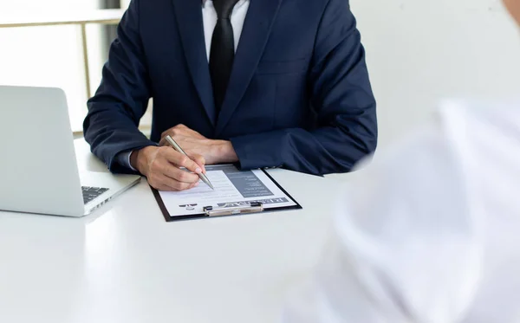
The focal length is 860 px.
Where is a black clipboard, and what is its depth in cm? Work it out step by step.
Pixel: (243, 210)
Edges: (162, 210), (299, 203)
Span in pixels = √((299 − 162)² + (210 − 203)²) = 137 px
Actual span ≈ 21.3 cm
Depth = focal length × actual span / span in pixels = 860 × 21.3 / 137 = 133.7 cm
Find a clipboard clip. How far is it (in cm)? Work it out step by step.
Pixel: (234, 209)
Edges: (204, 212), (263, 207)
Span in pixels = √((263 − 204)² + (212 − 207)²) = 59 px
Actual span ≈ 9.1 cm
Depth = focal length × actual span / span in pixels = 860 × 9.1 / 59 = 132.6 cm
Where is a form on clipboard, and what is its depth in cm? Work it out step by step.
Pixel: (226, 196)
Edges: (157, 201), (283, 190)
Span in pixels = √((283 − 157)² + (201 − 190)²) = 126 px
Actual span ≈ 20.5 cm
Depth = focal length × actual span / span in pixels = 860 × 20.5 / 126 = 139.9 cm
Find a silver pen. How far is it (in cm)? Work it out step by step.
Pixel: (184, 153)
Edges: (166, 136), (214, 189)
Span in pixels = √((214 − 166)² + (189 − 136)²) = 72 px
Actual span ≈ 12.4 cm
Depth = focal length × actual span / span in pixels = 860 × 12.4 / 72 = 148.1 cm
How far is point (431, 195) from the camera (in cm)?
73.7
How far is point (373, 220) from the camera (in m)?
0.754
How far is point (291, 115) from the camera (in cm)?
174.9
